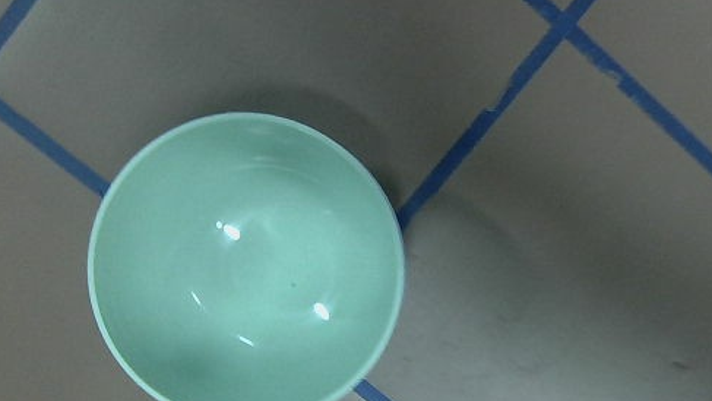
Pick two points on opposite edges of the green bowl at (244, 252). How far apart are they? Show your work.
Physical span ≈ 14.9 cm
Edge pixels: (88, 270), (402, 270)
Span in the image = 402 - 88 = 314 px
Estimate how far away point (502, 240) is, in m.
0.41
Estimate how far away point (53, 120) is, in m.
0.39
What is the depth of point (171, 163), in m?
0.33
